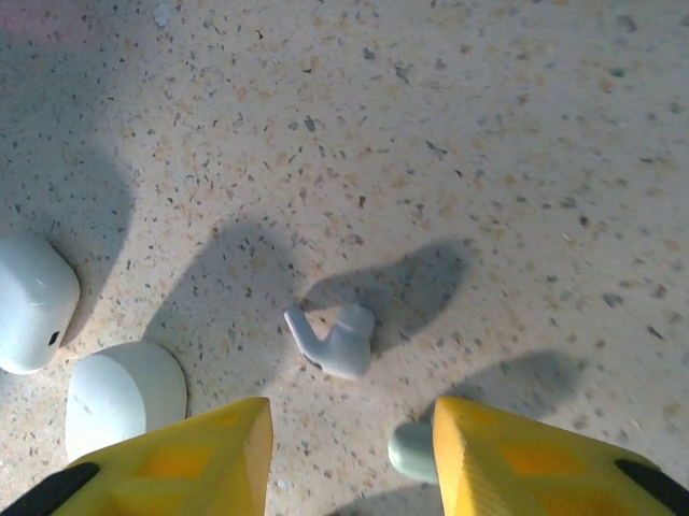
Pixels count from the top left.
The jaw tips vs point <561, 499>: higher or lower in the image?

In the image, the jaw tips appear higher than point <561, 499>.

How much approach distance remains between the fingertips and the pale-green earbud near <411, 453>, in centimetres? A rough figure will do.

2cm ahead.

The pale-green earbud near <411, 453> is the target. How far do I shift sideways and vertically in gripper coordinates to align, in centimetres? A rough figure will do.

The gripper should go 2cm to the right and 4cm down.

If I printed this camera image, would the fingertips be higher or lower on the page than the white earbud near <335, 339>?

The fingertips are lower in the camera image.

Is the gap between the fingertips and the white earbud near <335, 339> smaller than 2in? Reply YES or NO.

YES

